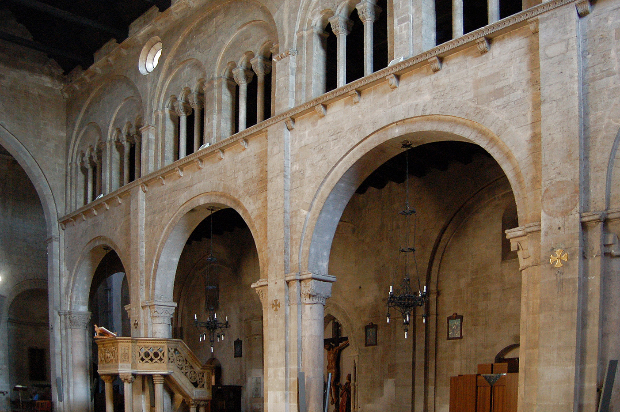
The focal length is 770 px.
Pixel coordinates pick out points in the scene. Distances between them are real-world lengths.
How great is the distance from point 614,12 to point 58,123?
18.6 metres

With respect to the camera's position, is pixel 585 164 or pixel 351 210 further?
pixel 351 210

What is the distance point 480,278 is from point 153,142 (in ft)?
29.8

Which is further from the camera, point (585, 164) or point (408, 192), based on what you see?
point (408, 192)

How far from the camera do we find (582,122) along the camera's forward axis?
414 inches

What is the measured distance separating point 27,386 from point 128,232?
10.2 metres

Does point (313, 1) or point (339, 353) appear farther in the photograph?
point (339, 353)

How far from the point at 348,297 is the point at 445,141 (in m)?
5.28

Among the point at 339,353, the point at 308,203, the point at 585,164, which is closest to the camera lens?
the point at 585,164

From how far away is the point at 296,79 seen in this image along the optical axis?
1578 centimetres

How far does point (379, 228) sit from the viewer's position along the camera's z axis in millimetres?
19363

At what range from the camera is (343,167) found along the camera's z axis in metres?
14.2

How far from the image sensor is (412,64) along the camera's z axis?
43.0 feet

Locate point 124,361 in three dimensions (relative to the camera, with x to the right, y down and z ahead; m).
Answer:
(-4.26, 3.58, 17.58)

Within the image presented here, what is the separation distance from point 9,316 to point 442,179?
57.1 feet

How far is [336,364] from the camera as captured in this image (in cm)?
2186

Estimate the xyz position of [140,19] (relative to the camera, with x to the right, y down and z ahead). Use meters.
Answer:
(-4.71, -5.19, 21.33)

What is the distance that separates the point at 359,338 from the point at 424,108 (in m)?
8.06

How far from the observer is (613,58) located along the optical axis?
10.5m

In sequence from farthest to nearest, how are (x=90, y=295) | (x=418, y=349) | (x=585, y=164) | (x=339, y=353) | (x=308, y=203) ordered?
(x=90, y=295) → (x=339, y=353) → (x=418, y=349) → (x=308, y=203) → (x=585, y=164)

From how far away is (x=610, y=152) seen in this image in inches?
401

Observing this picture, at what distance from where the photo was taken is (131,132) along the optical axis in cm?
2154

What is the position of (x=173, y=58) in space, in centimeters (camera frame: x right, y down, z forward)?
(-357, -384, 2003)
